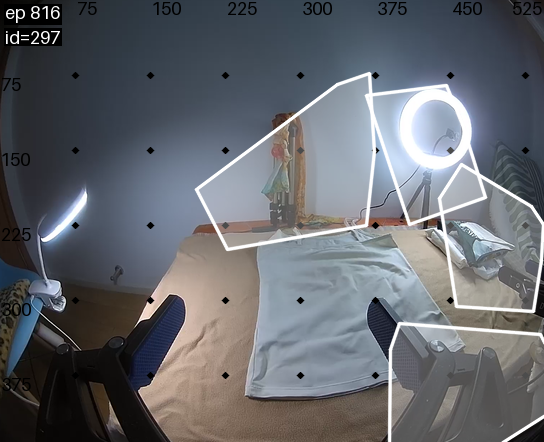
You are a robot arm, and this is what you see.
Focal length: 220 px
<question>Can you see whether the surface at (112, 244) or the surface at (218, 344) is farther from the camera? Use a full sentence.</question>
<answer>Out of the surface at (112, 244) and the surface at (218, 344), the one further from the camera is the surface at (112, 244).</answer>
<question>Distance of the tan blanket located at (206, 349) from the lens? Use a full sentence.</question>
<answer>The tan blanket located at (206, 349) appears at a camera distance of 29.4 centimetres.</answer>
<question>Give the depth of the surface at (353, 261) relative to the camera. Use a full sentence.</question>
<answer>The surface at (353, 261) has a depth from the camera of 48.6 centimetres.</answer>
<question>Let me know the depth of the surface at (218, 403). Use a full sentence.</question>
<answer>The distance between the camera and the surface at (218, 403) comes out to 21.0 centimetres.</answer>
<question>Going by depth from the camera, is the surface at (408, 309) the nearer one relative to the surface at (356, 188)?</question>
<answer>Yes</answer>
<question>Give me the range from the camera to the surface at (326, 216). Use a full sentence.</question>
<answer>The estimated depth of the surface at (326, 216) from the camera is 71.9 centimetres.</answer>
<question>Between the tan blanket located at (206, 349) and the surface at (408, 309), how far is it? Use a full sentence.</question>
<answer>The estimated distance from the tan blanket located at (206, 349) to the surface at (408, 309) is 36.3 centimetres.</answer>
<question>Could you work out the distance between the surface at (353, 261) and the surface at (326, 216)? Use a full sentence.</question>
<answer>The real-world distance between the surface at (353, 261) and the surface at (326, 216) is approximately 25.8 centimetres.</answer>
